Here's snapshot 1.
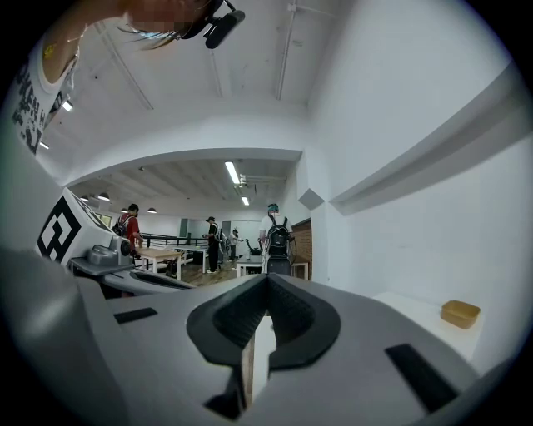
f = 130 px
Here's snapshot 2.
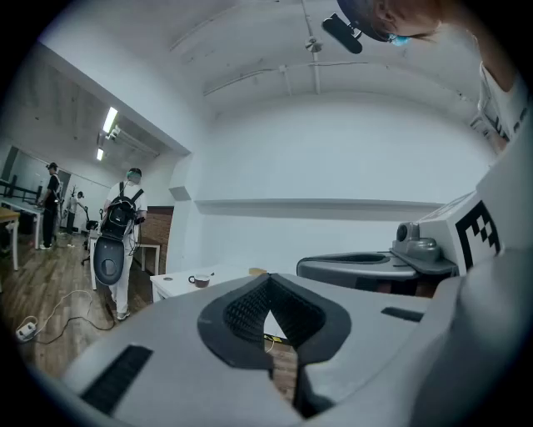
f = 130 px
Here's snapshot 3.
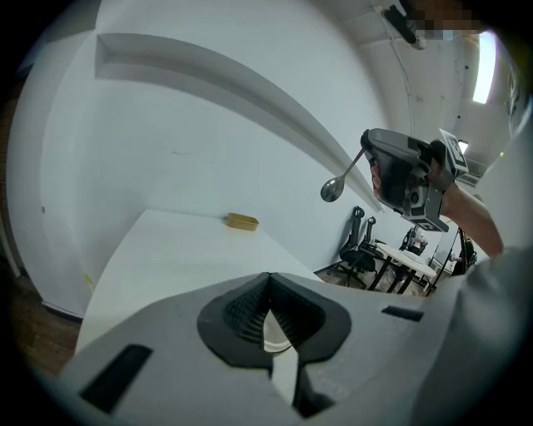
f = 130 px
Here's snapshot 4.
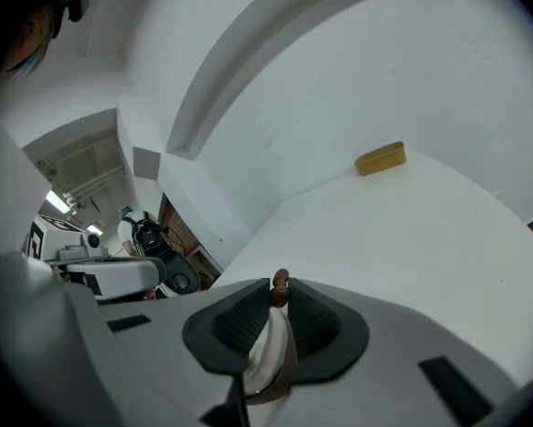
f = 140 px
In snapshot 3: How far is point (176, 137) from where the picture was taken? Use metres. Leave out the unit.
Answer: 0.45
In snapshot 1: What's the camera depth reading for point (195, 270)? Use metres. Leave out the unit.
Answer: 3.46
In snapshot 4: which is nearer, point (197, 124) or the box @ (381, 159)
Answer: box @ (381, 159)
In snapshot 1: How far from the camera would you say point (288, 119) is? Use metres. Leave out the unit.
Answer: 1.52
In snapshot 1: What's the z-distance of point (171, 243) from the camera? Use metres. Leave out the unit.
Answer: 4.23
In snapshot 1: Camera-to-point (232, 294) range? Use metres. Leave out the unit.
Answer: 0.07
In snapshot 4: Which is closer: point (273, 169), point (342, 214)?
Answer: point (342, 214)
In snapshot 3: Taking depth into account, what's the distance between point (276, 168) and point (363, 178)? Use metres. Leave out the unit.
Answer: 1.24
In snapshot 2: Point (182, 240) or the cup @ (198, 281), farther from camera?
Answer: point (182, 240)
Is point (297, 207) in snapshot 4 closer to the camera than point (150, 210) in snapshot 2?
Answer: yes
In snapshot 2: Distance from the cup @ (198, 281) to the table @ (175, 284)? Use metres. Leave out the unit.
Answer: 0.17
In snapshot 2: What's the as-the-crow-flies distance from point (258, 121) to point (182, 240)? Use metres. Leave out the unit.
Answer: 1.90
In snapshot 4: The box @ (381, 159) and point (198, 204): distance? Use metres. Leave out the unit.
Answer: 1.01
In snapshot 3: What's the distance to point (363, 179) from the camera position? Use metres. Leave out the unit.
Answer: 1.32
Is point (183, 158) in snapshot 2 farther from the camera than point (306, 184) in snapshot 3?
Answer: yes
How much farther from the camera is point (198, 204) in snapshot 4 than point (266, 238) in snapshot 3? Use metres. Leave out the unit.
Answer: 0.27
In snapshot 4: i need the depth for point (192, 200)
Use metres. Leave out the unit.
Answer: 0.89
